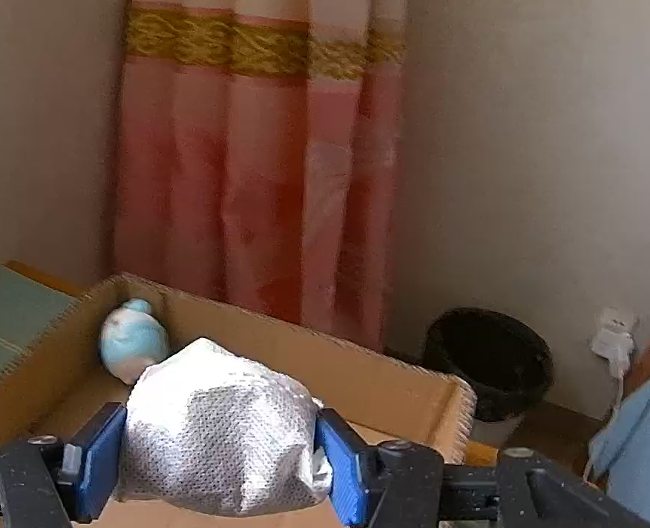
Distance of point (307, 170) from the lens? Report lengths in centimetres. 65.1 cm
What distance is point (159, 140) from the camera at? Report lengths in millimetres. 647 mm
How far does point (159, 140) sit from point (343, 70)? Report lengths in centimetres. 24.1 cm
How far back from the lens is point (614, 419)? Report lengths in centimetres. 91.2 cm
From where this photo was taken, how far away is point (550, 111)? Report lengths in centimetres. 90.3 cm
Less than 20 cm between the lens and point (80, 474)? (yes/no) Yes
